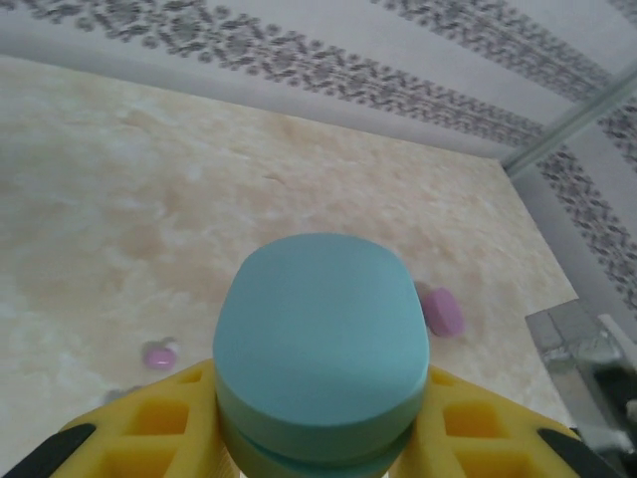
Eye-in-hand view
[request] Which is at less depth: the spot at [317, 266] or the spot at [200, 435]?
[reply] spot at [200, 435]
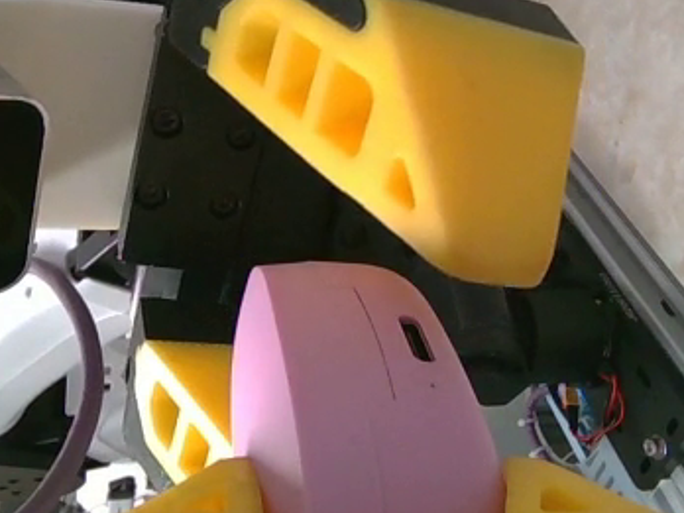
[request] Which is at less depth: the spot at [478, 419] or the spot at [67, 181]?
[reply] spot at [478, 419]
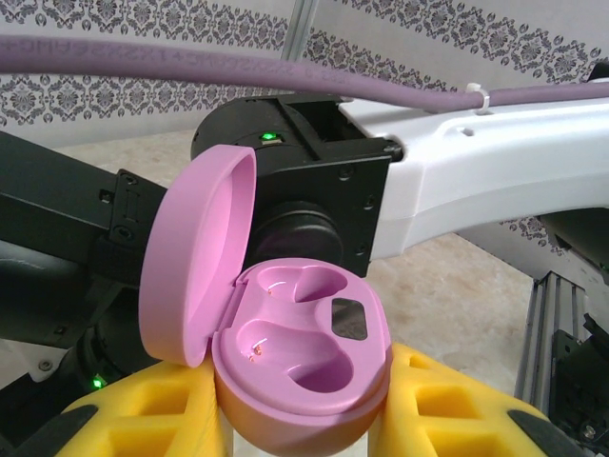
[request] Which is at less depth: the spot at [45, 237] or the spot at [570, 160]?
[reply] spot at [45, 237]
